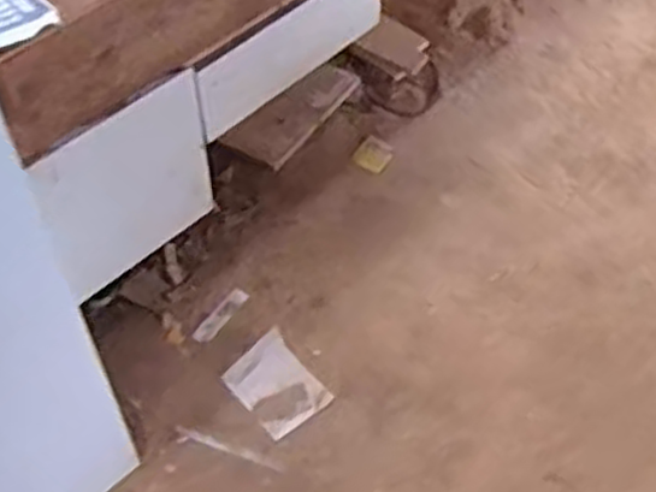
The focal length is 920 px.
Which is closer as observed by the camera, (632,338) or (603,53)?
(632,338)

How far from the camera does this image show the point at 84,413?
61.97 inches

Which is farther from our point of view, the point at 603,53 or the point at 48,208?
the point at 603,53

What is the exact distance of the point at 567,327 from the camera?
183.9cm

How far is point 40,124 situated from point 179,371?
624mm

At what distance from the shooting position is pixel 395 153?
2165 mm

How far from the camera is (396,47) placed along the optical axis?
2262mm

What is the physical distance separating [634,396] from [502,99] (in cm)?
83.9

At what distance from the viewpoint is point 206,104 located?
5.079 feet

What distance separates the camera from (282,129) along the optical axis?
2.107 m

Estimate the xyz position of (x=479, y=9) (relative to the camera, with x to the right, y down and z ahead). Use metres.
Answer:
(0.390, -0.608, 2.327)

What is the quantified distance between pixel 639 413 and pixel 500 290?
1.208 feet

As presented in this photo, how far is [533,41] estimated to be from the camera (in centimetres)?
234.1

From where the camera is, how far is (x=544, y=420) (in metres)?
1.697

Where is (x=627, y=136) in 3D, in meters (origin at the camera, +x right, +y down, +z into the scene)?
(0.721, -0.263, 2.178)

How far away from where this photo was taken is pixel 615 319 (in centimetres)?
185.4

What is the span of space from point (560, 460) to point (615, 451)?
10.6 cm

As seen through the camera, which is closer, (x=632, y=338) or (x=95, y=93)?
(x=95, y=93)

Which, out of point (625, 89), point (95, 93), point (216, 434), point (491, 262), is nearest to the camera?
point (95, 93)

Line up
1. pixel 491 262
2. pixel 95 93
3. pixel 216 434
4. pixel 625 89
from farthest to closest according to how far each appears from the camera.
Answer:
1. pixel 625 89
2. pixel 491 262
3. pixel 216 434
4. pixel 95 93

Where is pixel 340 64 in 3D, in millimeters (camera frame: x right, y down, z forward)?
(31, -442, 2218)

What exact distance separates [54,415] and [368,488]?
547 millimetres

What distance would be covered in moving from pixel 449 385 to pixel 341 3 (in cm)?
74.1
